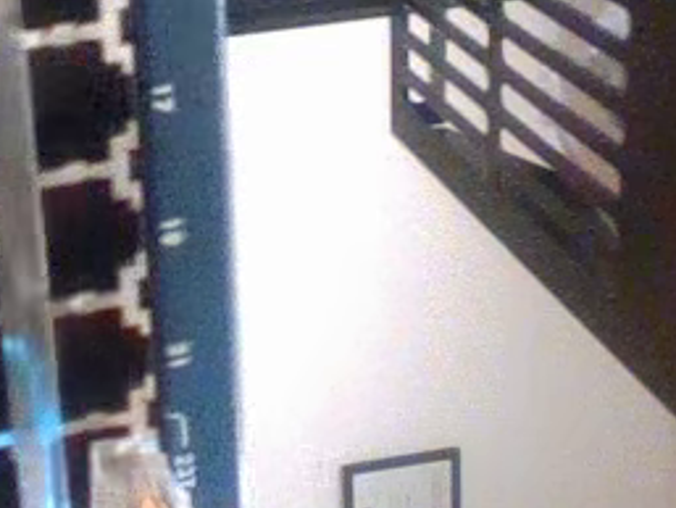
Check: the spot at pixel (135, 348) nearer than 0.34 feet to camera?
no

Any idea how far the spot at pixel (445, 340) is from the spot at pixel (651, 238)?
10.4 feet

Find the distance between the spot at pixel (340, 325) and the camera.
11.3 feet

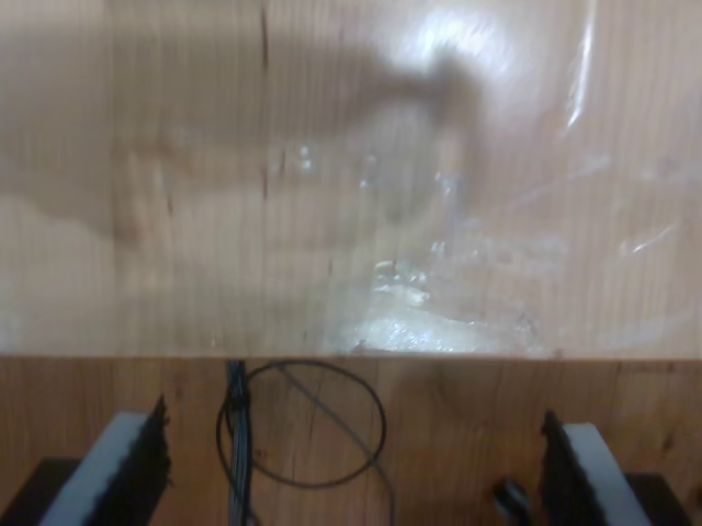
Check: the spot at pixel (402, 157) nearer than 0.3 feet to camera?
no

Any idea how far the spot at pixel (144, 231) is from the spot at pixel (460, 262)?
0.3 feet

Find the distance between the spot at pixel (371, 322) and the camera.
0.7 feet

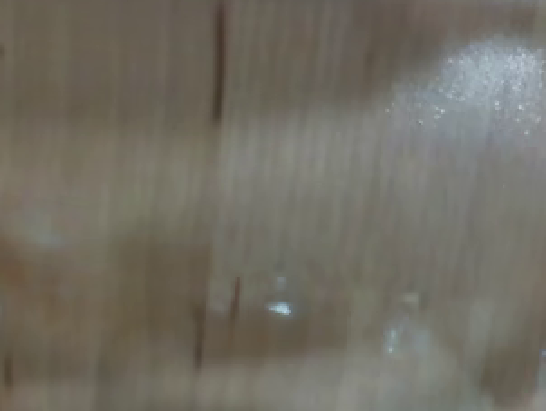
Check: the spot at pixel (423, 55) nearer than 0.3 feet to camera?
no

Find the distance between the spot at pixel (230, 259) and the camera.
0.5 feet

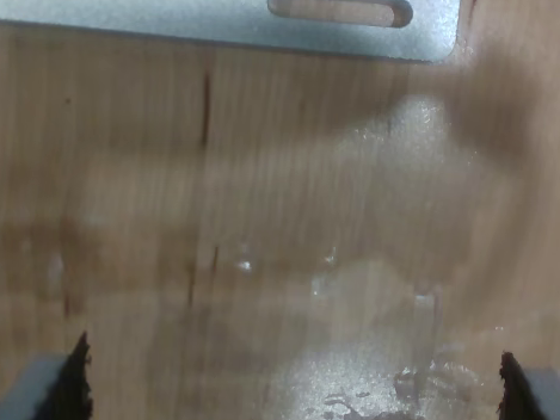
Check: the spot at pixel (196, 144) nearer than 0.3 feet to camera?
no

Find the distance between the spot at pixel (497, 356) and the camera.
0.6 feet

